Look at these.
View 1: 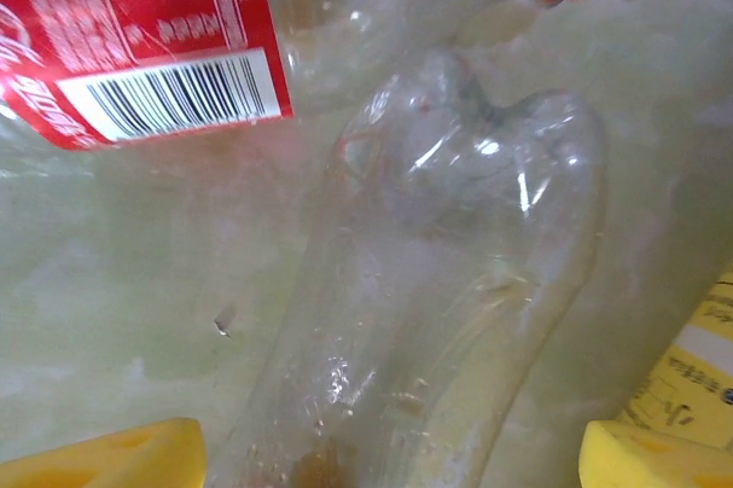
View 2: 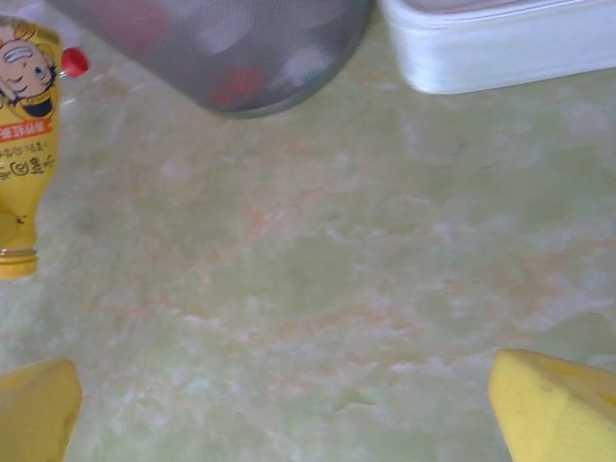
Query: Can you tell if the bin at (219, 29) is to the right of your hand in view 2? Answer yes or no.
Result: No
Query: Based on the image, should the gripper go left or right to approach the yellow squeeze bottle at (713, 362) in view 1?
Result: right
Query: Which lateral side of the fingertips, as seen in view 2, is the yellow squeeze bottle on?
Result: left
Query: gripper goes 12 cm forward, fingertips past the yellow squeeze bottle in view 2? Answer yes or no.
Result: No
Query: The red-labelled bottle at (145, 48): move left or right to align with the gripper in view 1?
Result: right
